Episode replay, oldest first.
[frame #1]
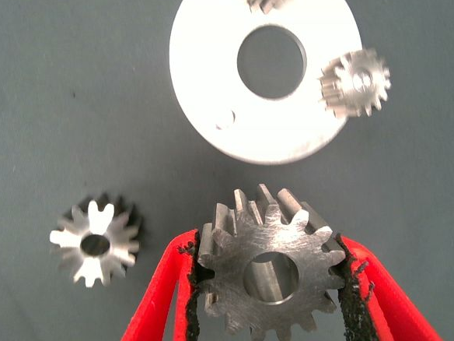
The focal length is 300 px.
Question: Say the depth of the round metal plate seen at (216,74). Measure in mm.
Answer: 203 mm or so.

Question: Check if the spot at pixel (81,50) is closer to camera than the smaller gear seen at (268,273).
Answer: no

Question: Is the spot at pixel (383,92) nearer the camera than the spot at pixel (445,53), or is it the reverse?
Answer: The spot at pixel (383,92), by the look of it.

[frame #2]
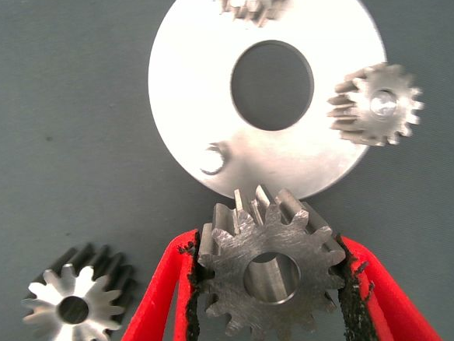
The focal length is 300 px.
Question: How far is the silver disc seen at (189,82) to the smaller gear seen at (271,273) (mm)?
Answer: Roughly 117 mm.

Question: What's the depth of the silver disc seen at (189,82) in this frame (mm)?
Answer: Close to 171 mm.

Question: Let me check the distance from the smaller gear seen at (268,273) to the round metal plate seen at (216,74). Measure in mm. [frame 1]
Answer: About 145 mm, straight-line.

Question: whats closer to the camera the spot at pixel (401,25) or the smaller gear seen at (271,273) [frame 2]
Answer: It looks like the smaller gear seen at (271,273) is nearer.

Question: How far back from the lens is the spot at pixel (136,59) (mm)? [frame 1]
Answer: That's 199 mm.

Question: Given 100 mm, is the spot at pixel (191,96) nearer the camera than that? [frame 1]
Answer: no

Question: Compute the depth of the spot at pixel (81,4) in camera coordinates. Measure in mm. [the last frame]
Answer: Estimated at 168 mm.

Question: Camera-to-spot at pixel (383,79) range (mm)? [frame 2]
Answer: It's about 153 mm away.

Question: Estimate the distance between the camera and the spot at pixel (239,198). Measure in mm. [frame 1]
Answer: Depth: 95 mm.

